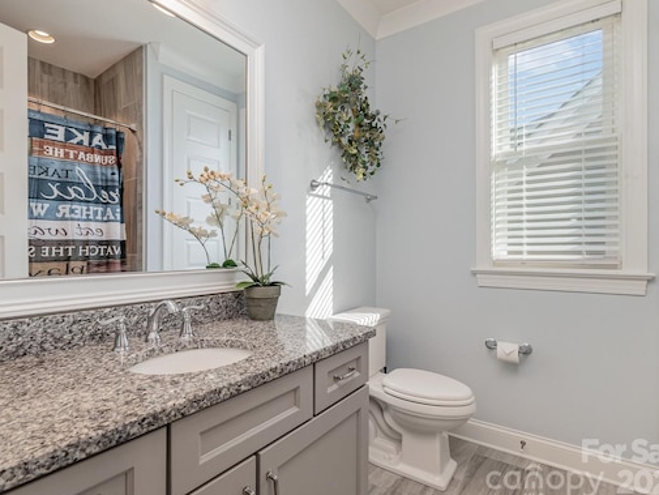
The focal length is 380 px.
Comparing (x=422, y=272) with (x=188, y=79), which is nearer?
(x=188, y=79)

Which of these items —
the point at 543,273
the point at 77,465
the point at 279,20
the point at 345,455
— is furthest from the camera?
the point at 543,273

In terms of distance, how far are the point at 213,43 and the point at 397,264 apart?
1.71m

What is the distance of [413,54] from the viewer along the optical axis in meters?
2.48

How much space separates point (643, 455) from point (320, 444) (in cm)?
175

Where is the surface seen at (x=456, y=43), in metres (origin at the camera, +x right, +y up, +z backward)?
(0.76, 1.24, -2.35)

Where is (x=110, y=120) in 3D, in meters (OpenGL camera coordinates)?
(-0.68, 0.39, -1.11)

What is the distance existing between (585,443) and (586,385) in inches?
11.2

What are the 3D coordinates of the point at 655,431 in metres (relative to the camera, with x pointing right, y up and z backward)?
(1.50, -0.85, -1.91)

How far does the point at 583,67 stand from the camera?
2.05 meters

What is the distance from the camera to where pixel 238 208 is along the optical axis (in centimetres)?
152

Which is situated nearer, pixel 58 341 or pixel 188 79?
pixel 58 341

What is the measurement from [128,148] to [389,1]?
2.03 m

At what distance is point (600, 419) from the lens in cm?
202

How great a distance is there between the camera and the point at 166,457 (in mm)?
669

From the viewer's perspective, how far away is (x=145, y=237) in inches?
47.8

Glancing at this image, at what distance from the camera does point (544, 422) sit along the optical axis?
2133mm

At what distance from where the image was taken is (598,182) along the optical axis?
2.02 m

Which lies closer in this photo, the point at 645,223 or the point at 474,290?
the point at 645,223

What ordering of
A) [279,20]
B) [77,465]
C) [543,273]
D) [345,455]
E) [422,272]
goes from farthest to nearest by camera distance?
[422,272] > [543,273] > [279,20] > [345,455] > [77,465]

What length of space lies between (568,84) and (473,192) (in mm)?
711

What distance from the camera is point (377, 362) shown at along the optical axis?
2.25 meters

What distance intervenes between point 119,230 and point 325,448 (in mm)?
913
